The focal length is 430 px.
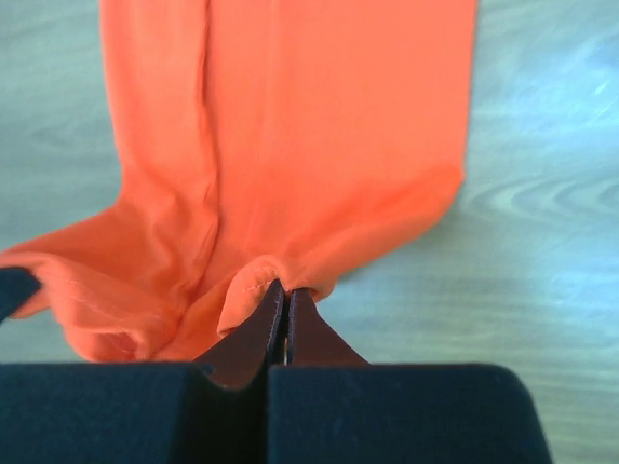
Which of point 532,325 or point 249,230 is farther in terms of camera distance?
point 249,230

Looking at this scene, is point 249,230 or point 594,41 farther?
point 249,230

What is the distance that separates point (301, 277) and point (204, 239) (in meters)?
0.14

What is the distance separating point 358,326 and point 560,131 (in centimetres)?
15.5

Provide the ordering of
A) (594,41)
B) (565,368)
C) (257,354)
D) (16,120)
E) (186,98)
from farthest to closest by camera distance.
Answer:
(16,120), (186,98), (565,368), (594,41), (257,354)

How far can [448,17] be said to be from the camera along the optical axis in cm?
22.0

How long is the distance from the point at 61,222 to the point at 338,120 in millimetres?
238

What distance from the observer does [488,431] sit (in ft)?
0.10

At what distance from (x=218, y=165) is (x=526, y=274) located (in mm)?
194

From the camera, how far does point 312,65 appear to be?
244mm

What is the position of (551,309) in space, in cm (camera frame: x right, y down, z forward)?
(13.1, 4.2, 22.8)

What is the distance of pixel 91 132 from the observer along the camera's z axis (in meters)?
0.31

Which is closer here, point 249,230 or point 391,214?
point 391,214

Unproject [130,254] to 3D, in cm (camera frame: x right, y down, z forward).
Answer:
(-10.5, 1.3, 24.8)

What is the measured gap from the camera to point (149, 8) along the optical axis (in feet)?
0.89

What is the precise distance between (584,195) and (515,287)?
5.8 cm

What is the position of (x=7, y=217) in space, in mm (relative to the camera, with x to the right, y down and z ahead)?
(-255, -12, 352)

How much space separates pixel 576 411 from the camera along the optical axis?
0.23 metres

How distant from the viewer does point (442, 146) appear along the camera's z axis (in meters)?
0.23

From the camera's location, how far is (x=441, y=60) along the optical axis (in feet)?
0.73

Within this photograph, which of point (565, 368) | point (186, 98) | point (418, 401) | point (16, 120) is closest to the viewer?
point (418, 401)

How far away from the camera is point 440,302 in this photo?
9.70 inches

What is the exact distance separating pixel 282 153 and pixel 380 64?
75 mm
